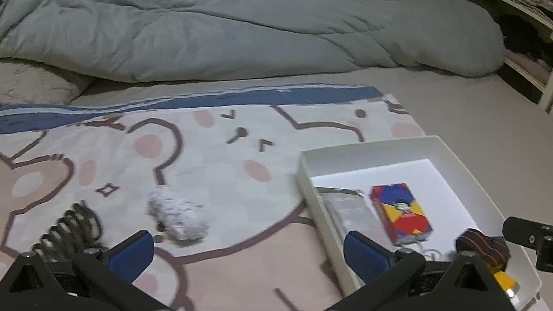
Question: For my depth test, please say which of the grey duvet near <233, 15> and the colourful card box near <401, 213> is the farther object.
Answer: the grey duvet

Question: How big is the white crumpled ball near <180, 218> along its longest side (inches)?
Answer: about 3.2 inches

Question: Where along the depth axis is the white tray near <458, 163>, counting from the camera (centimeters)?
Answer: about 38.4 centimeters

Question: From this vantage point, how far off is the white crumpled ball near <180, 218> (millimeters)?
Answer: about 308 millimeters

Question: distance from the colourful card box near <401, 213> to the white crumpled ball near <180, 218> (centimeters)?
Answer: about 27.7 centimeters

